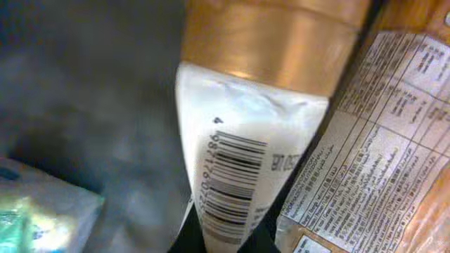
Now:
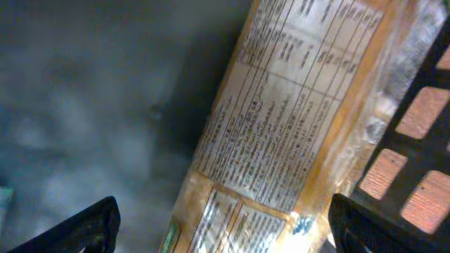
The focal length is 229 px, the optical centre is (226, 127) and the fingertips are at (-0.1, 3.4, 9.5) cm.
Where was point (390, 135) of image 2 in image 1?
out of view
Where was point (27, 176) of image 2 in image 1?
[117, 187]
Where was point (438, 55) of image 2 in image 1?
out of view
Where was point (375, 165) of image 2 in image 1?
out of view
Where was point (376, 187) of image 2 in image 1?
out of view
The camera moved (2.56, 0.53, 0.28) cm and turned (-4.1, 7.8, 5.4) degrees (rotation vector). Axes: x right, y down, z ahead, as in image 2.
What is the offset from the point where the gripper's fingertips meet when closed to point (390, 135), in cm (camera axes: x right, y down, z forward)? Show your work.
In image 1: out of view, so can't triangulate
Estimated depth ≈ 11.5 cm
Right of the camera ≈ 8.4 cm
Down from the camera ≈ 0.4 cm
From the fingertips = (right, down, depth) - fingertips = (8.4, 0.4, 11.5) - (-0.1, 3.4, 9.5) = (8.5, -3.0, 2.0) cm
Between the fingers? no
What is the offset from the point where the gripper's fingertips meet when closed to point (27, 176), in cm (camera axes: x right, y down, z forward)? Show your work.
In image 1: (117, 187)
Lens distortion: small
Corrected for the turn = (117, 187) rotated by (4.1, -7.8, -5.4) degrees = (84, 186)
Disparity in x = 84 - 27 = 57 px
Pixels from centre = 84 - 226 = -142 px
Depth = (focal length * move right - pixels from centre * move ahead) / disparity = (229 * 2.56 - (-142) * 0.28) / 57 = (586.24 - (-39.76)) / 57 = 626 / 57 = 11.0 cm
Right of the camera = (x - centre x) * depth / focal length = (27 - 226) * 11.0 / 229 = -9.6 cm
Down from the camera = (y - centre y) * depth / focal length = (176 - 127) * 11.0 / 229 = 2.4 cm
From the fingertips = (right, down, depth) - fingertips = (-9.6, 2.4, 11.0) - (-0.1, 3.4, 9.5) = (-9.5, -1.0, 1.5) cm
Between the fingers? no
